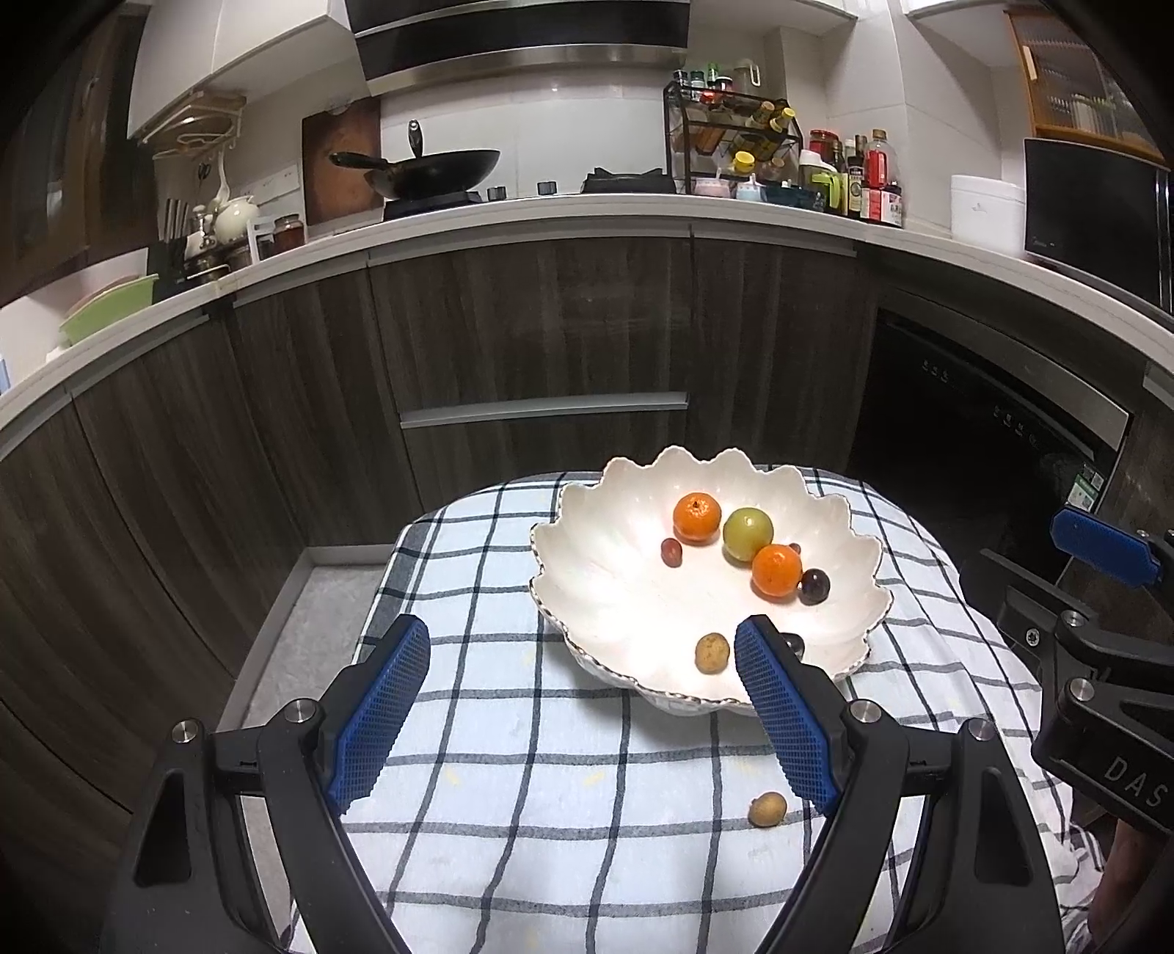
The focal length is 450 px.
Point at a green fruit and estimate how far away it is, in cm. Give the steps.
Location: (748, 534)
Edges: (725, 555), (764, 513)
Span in the image = sqrt((764 - 725)**2 + (555 - 513)**2) = 57 px
Real span ~ 5.1 cm
Depth = focal length * real span / span in the image = 450 * 5.1 / 57 = 40.3 cm
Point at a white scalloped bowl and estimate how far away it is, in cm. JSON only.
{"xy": [587, 580], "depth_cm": 37.6}
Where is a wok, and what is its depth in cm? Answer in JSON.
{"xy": [433, 173], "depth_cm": 74.0}
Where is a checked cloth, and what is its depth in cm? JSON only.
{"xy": [514, 808], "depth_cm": 23.2}
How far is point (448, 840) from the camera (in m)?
0.21
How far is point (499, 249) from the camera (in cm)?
69.2
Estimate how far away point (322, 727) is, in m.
0.07
